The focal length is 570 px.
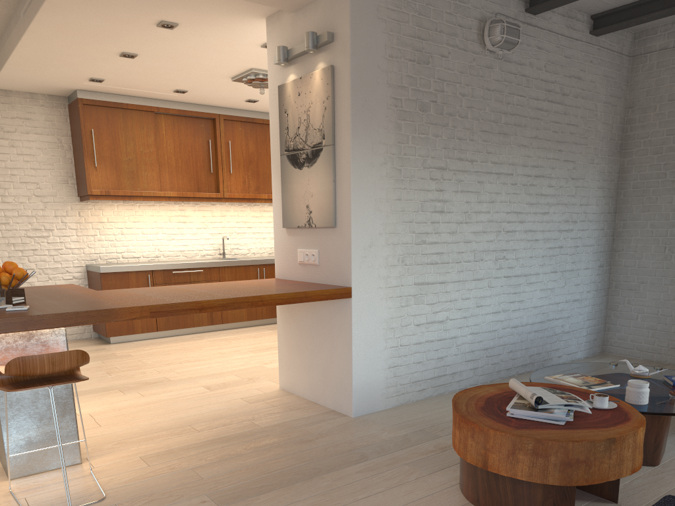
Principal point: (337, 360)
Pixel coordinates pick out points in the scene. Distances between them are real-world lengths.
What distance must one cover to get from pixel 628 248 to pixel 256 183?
4625 mm

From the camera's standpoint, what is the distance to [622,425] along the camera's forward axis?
2.51m

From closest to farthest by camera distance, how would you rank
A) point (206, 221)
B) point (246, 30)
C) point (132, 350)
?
point (246, 30)
point (132, 350)
point (206, 221)

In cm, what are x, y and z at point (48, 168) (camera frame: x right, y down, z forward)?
(-331, -220, 658)

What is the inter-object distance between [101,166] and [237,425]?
4.21 meters

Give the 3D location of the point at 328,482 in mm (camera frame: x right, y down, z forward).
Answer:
(-47, 644, 3020)

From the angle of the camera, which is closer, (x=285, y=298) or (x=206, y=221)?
(x=285, y=298)

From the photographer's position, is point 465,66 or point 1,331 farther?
point 465,66

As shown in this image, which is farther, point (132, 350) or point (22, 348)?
point (132, 350)

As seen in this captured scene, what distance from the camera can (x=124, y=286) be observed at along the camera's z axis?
673 centimetres

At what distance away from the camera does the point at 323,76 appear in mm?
3723

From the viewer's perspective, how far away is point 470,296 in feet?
15.0

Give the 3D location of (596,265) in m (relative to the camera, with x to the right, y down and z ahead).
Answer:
(2.54, -0.92, 5.62)

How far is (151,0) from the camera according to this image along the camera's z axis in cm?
387

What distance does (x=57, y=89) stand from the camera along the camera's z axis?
6.25 m

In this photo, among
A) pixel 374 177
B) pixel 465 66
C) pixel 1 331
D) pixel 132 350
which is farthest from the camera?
pixel 132 350

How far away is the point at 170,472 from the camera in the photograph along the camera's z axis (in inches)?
125

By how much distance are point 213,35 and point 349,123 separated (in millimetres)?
1777

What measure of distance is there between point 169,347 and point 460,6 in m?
4.43

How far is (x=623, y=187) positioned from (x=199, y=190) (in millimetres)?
4866

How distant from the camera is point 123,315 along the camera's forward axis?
117 inches

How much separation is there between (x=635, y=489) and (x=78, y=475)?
293cm

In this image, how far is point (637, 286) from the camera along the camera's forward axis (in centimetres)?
561
